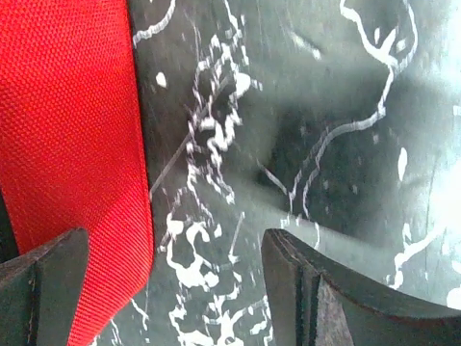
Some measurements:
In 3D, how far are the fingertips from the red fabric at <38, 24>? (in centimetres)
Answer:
Approx. 8.7 cm
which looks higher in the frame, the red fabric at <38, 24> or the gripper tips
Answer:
The red fabric at <38, 24>
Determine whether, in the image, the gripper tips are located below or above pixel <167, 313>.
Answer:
Above
